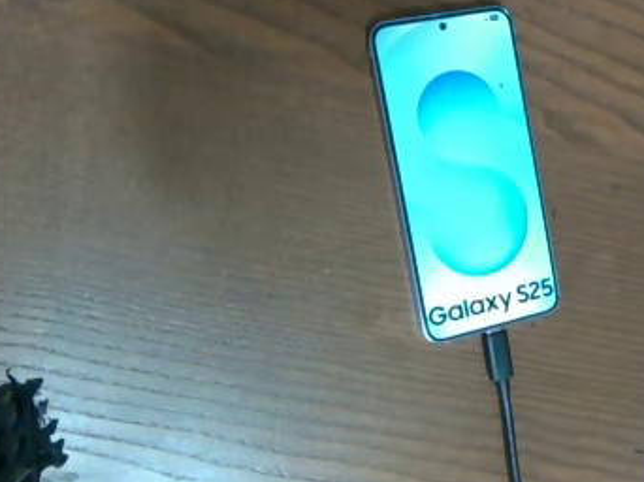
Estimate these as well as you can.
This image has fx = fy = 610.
### Give an estimate of the overall length of the phone. Use m.
0.145 m

### the depth at the phone? Use m.
0.274 m

